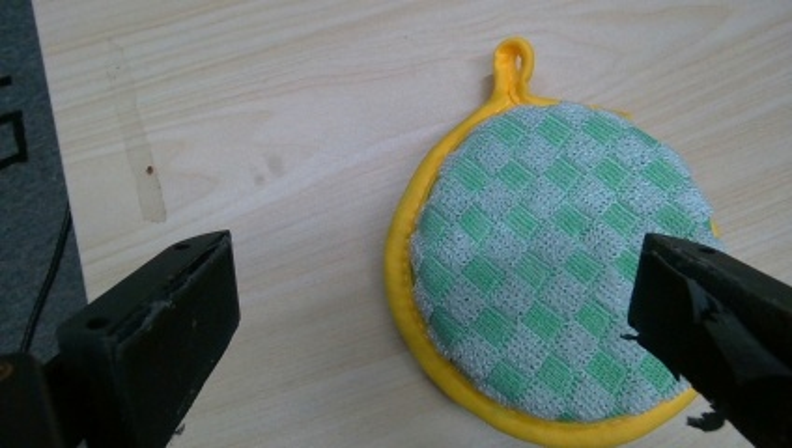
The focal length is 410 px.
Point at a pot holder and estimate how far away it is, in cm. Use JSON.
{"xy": [542, 187], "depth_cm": 15.3}
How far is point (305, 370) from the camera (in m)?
0.156
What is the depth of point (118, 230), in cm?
16.7
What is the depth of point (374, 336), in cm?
15.9
